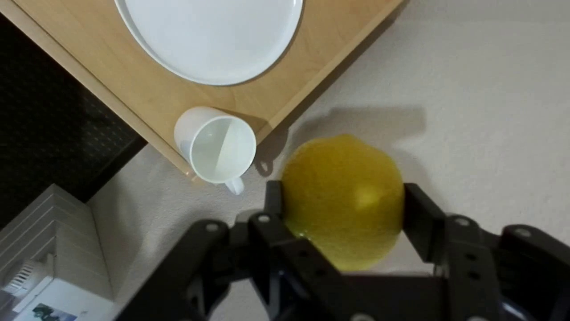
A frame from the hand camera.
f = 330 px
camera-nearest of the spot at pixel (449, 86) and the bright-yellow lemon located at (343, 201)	the bright-yellow lemon located at (343, 201)
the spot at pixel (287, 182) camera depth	154 mm
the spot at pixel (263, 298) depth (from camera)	115 mm
